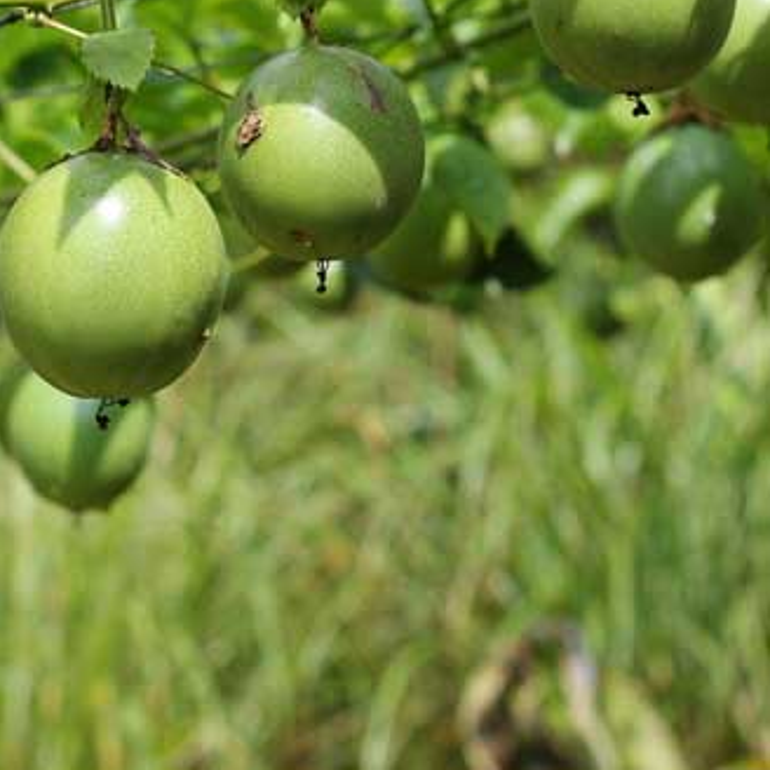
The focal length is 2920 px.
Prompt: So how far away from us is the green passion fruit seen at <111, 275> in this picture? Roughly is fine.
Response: 0.76 m.

